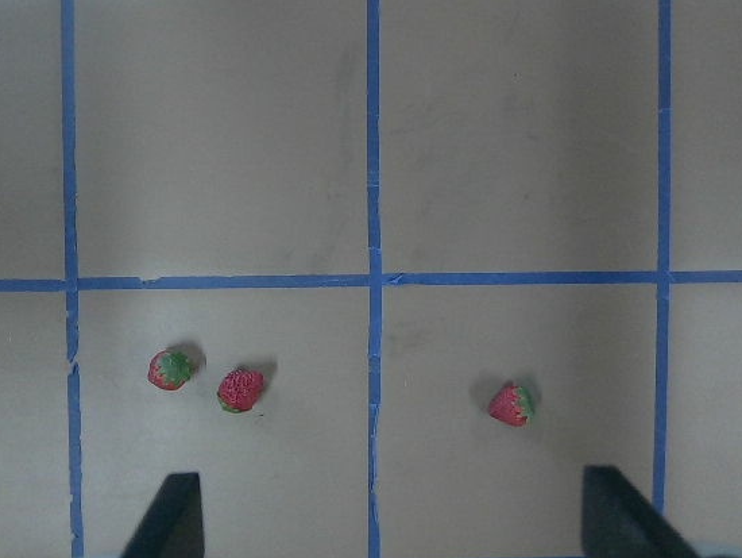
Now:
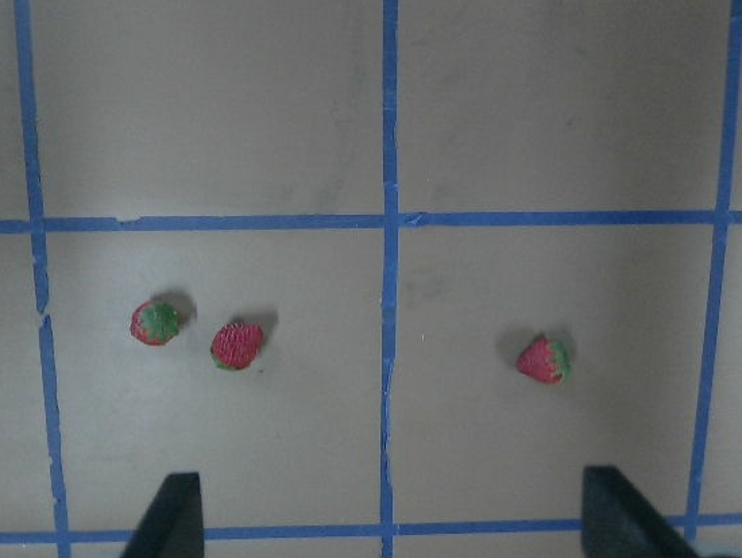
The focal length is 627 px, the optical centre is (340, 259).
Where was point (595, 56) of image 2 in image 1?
[545, 142]
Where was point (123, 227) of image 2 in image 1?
[145, 286]
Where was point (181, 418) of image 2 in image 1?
[189, 457]
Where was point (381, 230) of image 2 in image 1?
[366, 288]
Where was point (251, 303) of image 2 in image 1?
[254, 353]
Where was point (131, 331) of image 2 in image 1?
[149, 377]
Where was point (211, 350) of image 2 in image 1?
[217, 394]
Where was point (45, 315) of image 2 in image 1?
[74, 363]
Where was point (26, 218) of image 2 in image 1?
[62, 278]
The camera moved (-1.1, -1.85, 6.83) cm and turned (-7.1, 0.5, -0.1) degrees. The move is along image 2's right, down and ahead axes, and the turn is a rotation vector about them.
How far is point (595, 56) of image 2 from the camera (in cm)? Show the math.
Match in image 1: (545, 142)
Lens distortion: small
With the camera's turn undone = (545, 142) rotated by (7.1, -0.5, 0.1) degrees = (546, 60)
Shift in x = 546 - 595 = -49 px
Pixels from centre = 546 - 340 = 206 px
Depth = (focal length * move right - pixels from centre * move ahead) / shift = (627 * (-1.1) - 206 * 6.83) / (-49) = (-689.7 - 1406.98) / (-49) = -2096.68 / (-49) = 42.8 cm
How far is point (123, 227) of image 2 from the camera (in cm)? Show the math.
Match in image 1: (145, 286)
Lens distortion: small
With the camera's turn undone = (145, 286) rotated by (7.1, -0.5, 0.1) degrees = (139, 208)
Shift in y = 208 - 227 = -19 px
Pixels from centre = 208 - 259 = -51 px
Depth = (focal length * move down - pixels from centre * move ahead) / shift = (627 * (-1.85) - (-51) * 6.83) / (-19) = (-1159.95 - (-348.33)) / (-19) = -811.62 / (-19) = 42.7 cm
